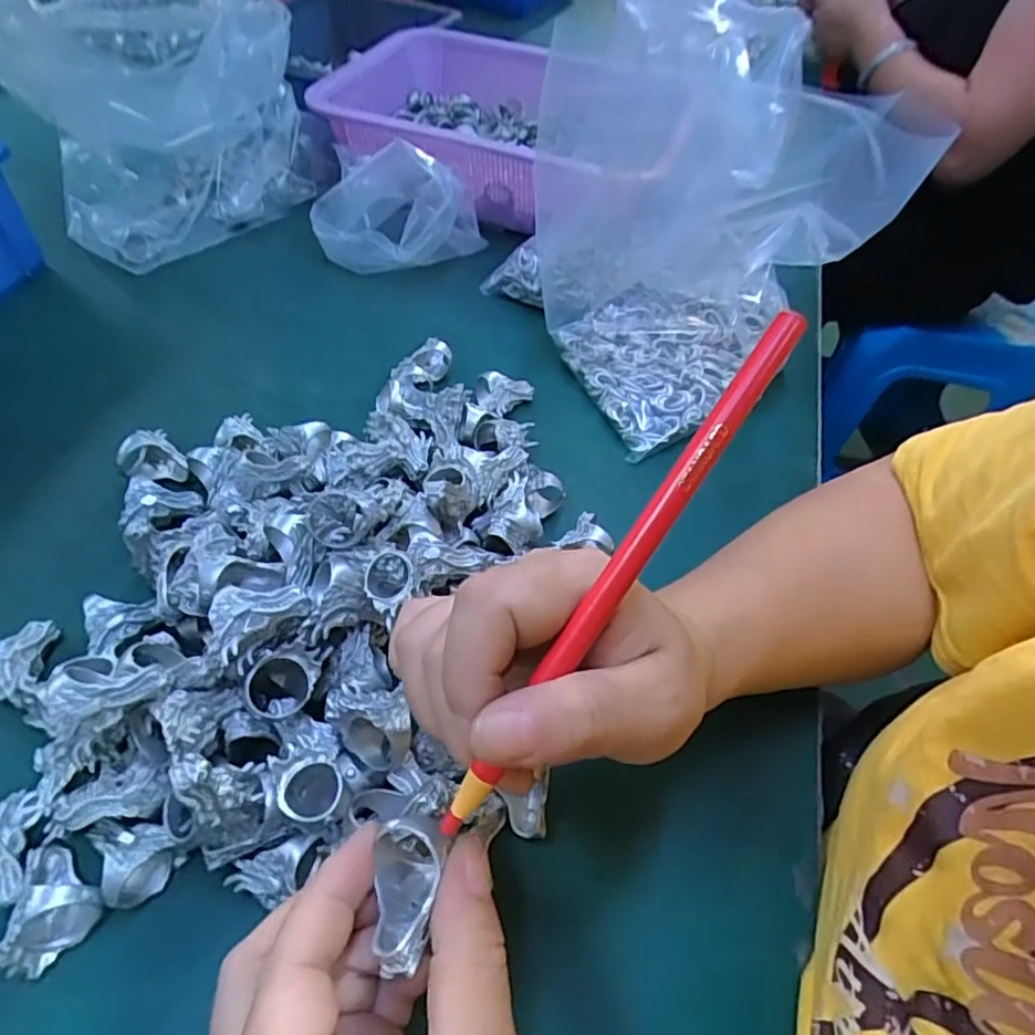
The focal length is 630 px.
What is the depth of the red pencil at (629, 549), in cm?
17.4
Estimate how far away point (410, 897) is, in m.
0.169
